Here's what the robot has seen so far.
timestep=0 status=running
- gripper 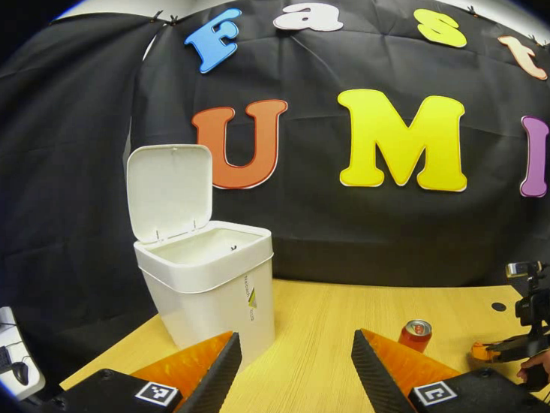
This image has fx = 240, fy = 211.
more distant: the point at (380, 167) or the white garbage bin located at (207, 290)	point at (380, 167)
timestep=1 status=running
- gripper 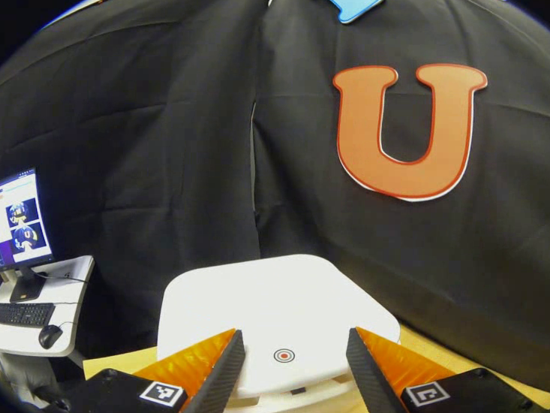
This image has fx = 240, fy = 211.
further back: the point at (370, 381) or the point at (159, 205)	point at (159, 205)
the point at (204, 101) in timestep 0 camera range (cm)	72
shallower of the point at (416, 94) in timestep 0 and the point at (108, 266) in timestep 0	point at (416, 94) in timestep 0
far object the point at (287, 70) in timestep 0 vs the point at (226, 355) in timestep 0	point at (287, 70) in timestep 0
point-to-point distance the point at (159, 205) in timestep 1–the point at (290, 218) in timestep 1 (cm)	42
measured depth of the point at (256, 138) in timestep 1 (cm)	70
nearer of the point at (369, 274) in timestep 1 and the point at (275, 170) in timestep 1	point at (369, 274) in timestep 1
